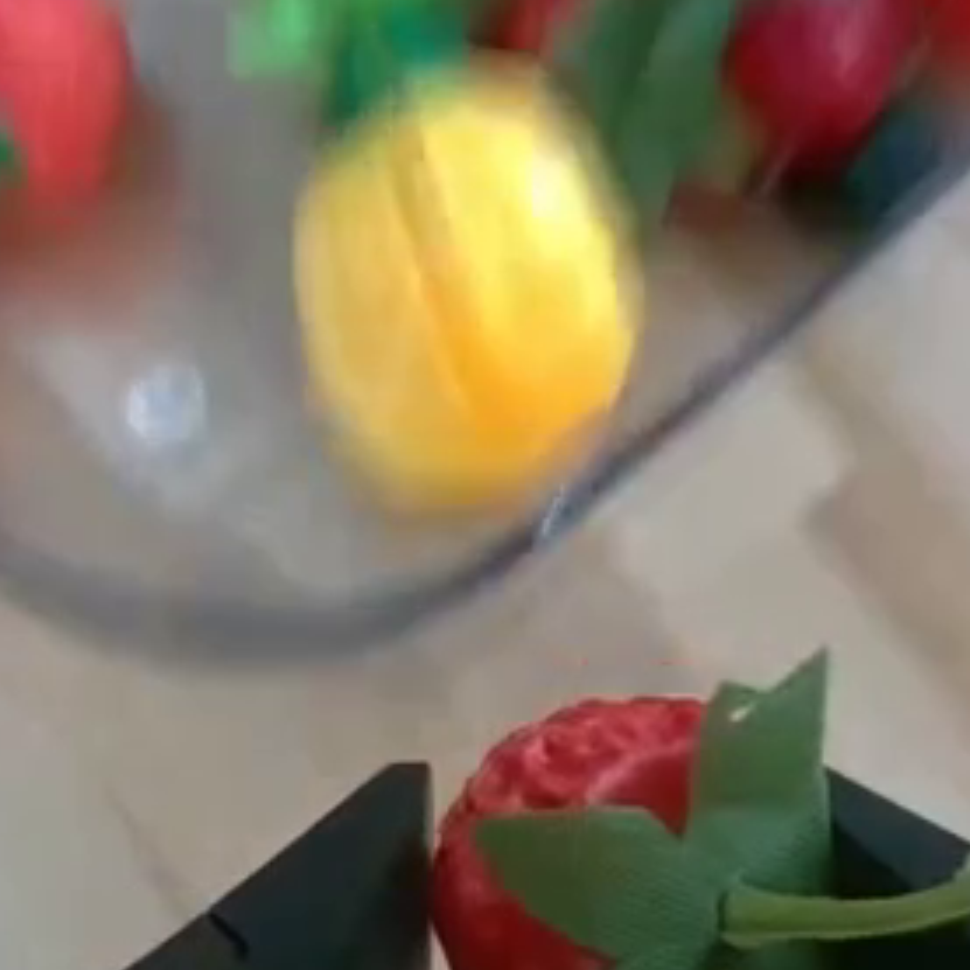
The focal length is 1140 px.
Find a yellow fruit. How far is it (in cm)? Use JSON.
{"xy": [460, 281], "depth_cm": 14.1}
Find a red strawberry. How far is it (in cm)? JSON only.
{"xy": [569, 912], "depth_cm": 8.6}
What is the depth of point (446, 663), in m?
0.180
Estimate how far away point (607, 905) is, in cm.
8.5
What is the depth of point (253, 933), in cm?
7.1
